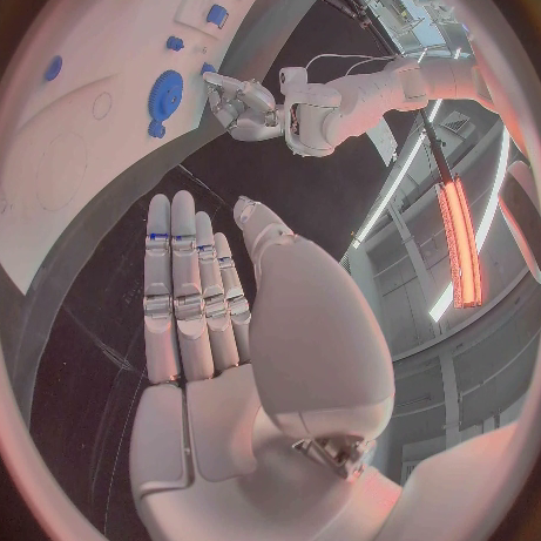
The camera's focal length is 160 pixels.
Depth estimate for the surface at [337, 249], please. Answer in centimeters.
Approx. 126.6 cm
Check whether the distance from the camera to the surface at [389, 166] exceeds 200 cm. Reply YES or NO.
NO
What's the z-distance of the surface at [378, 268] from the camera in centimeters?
Approx. 261.2 cm
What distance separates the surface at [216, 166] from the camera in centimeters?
Approx. 90.8 cm
